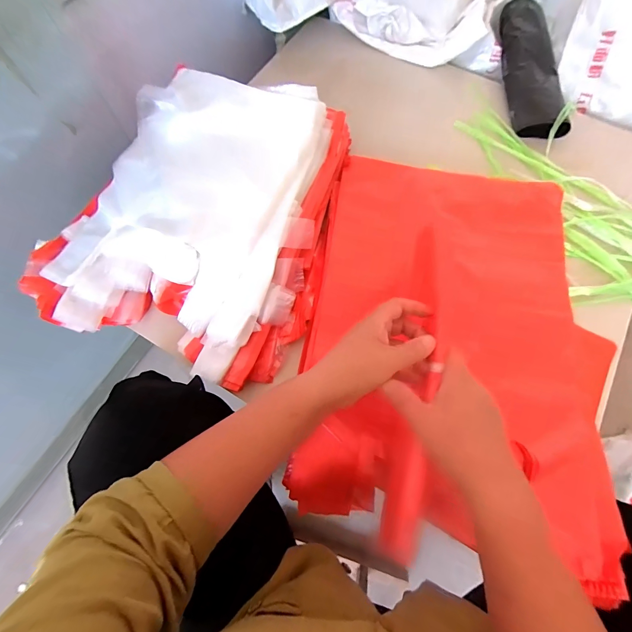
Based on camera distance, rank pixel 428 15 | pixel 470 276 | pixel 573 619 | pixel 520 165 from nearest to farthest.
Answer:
pixel 573 619 → pixel 470 276 → pixel 520 165 → pixel 428 15

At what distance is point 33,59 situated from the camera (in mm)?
412

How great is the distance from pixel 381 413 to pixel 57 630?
0.335m

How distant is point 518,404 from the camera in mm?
426

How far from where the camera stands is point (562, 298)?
0.490 metres

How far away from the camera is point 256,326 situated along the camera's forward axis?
0.454 m

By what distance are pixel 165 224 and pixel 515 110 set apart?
653 millimetres

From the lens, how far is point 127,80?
0.526 meters

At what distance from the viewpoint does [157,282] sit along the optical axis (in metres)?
0.484

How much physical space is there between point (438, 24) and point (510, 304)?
0.607m

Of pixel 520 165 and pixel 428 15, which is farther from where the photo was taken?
pixel 428 15

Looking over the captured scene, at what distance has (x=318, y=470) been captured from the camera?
42.9 centimetres

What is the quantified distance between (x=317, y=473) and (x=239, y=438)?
0.561 ft

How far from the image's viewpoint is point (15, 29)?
1.275ft

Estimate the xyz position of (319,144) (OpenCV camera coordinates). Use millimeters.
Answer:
(4, -255, 490)

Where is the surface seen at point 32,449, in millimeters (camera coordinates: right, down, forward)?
(-635, 298, 733)

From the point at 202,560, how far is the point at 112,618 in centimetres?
9.4

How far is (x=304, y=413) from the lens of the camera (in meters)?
0.311

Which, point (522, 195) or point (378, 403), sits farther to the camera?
point (522, 195)

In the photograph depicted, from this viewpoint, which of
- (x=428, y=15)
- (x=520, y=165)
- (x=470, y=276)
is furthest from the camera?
(x=428, y=15)

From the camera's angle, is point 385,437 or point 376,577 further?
point 376,577

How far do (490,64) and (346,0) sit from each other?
0.317 m

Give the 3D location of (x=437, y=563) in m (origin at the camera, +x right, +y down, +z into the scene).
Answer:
(0.250, 0.511, 0.684)
